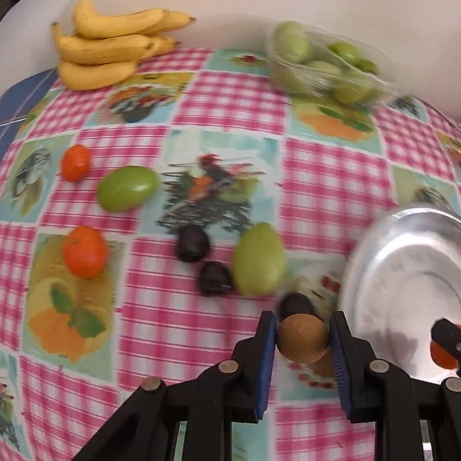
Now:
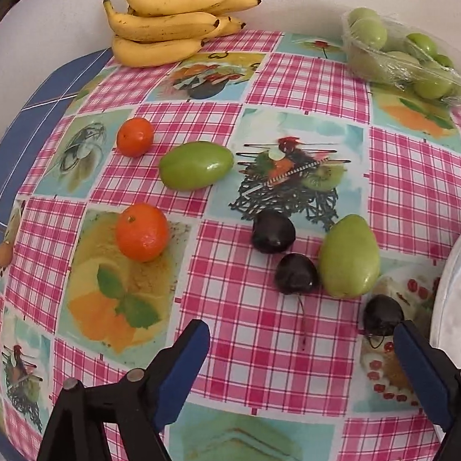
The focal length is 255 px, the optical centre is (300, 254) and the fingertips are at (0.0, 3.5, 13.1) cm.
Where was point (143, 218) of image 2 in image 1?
[86, 240]
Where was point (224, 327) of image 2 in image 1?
[159, 330]
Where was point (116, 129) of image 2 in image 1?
[60, 156]
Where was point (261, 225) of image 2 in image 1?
[183, 238]
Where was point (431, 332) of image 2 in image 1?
[348, 323]
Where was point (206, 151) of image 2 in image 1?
[134, 175]
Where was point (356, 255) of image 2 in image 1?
[262, 258]
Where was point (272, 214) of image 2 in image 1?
[190, 228]
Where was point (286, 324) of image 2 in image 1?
[210, 324]
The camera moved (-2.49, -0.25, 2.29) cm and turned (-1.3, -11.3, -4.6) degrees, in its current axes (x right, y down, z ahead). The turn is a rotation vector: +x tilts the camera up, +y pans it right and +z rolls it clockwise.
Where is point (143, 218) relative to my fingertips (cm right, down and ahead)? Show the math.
In image 1: (86, 240)
Lens distortion: too large to triangulate
Depth ≈ 14.2 cm
Right of the camera ≈ -10.1 cm
Down from the camera ≈ -2.3 cm
From the fingertips = (right, down, depth) - fingertips = (-10.1, -2.3, 14.2) - (0.0, 3.5, 13.1) = (-10.1, -5.8, 1.1) cm
Between the fingers? no
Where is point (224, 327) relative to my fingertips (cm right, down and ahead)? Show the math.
In image 1: (159, 330)
Lens distortion: too large to triangulate
Depth ≈ 15.9 cm
Right of the camera ≈ -5.0 cm
Down from the camera ≈ 4.8 cm
From the fingertips = (right, down, depth) - fingertips = (-5.0, 4.8, 15.9) - (0.0, 3.5, 13.1) = (-5.0, 1.3, 2.8) cm
Between the fingers? no
